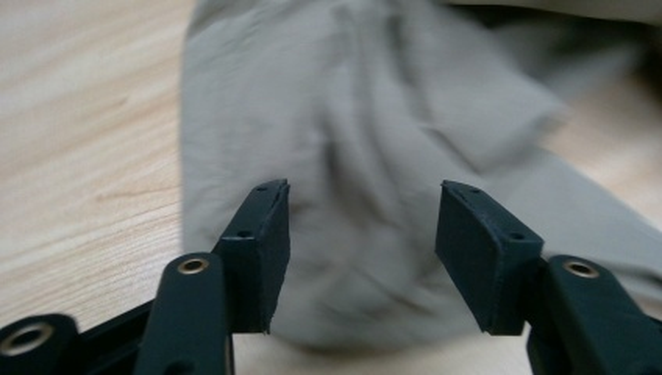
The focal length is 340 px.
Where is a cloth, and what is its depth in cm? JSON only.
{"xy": [369, 99], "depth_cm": 17.4}
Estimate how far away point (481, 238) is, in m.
0.078
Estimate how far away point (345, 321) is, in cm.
11.5
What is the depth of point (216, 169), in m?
0.167
